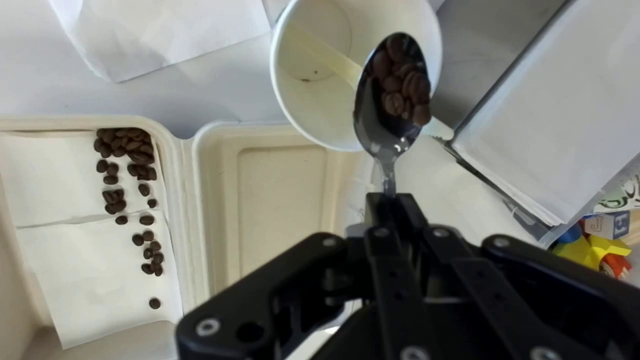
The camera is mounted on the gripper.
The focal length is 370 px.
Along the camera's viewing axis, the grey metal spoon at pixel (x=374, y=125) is 6.4in out.
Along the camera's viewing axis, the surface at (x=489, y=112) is 8.2in out.
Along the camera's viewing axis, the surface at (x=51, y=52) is 9.5in out.
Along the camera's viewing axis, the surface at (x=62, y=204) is 11.1in out.
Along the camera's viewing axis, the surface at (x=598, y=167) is 9.6in out.
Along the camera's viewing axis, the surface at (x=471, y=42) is 9.8in out.
